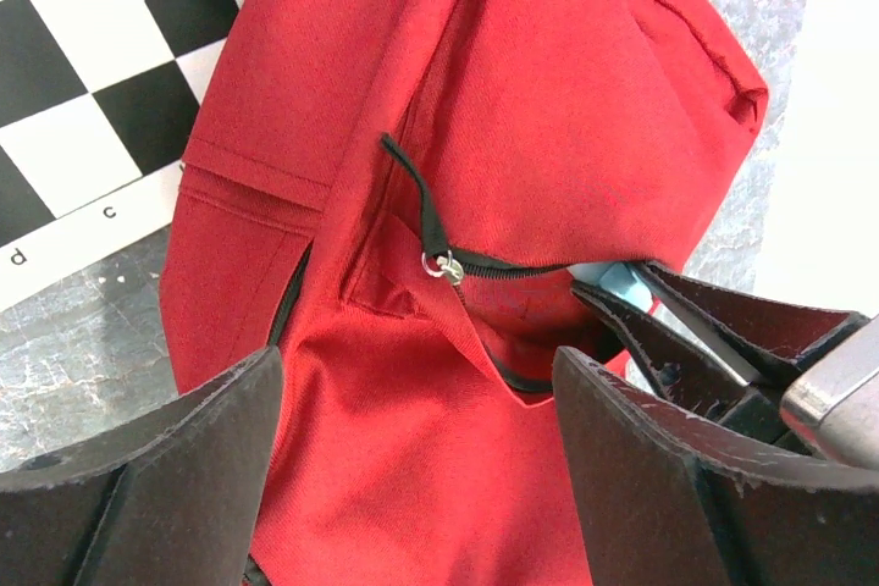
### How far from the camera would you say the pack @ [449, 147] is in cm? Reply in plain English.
The camera is separated from the pack @ [449, 147] by 19.0 centimeters.

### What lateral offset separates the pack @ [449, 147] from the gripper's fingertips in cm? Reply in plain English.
The side-to-side move that centers the gripper on the pack @ [449, 147] is 1.2 centimeters right.

